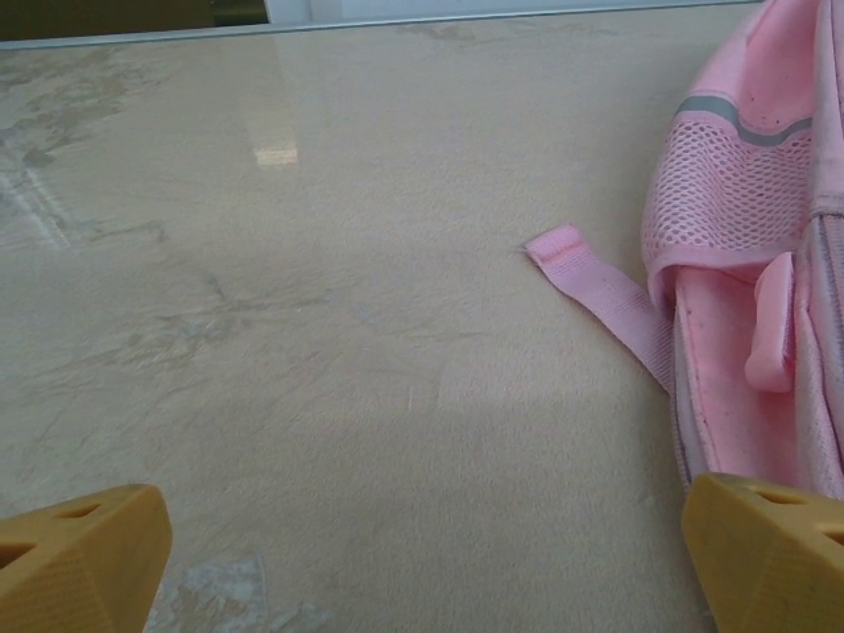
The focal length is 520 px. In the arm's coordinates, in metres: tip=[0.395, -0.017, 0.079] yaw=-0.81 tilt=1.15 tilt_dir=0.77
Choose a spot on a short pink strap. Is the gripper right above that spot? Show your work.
Short pink strap: at (600, 293)
Going straight down, the gripper lands at: (423, 583)
Error right in the picture ≈ 0.071 m
Error up in the picture ≈ 0.105 m
Picture right, in the arm's axes = (cos(yaw), sin(yaw)) = (cos(-0.81), sin(-0.81)) = (0.689, -0.724)
Picture up, in the arm's axes = (-sin(yaw), cos(yaw)) = (0.724, 0.689)
Move = error right × picture right + error up × picture up = 0.071 × (0.689, -0.724) + 0.105 × (0.724, 0.689) = (0.125, 0.021) m
Target = tip + move = (0.395, -0.017) + (0.125, 0.021) = (0.520, 0.004) m
Length of the move = √(0.125² + 0.021²) = 0.127 m
Lined up (within 0.02 m)? 0.127 ≥ 0.02, so no
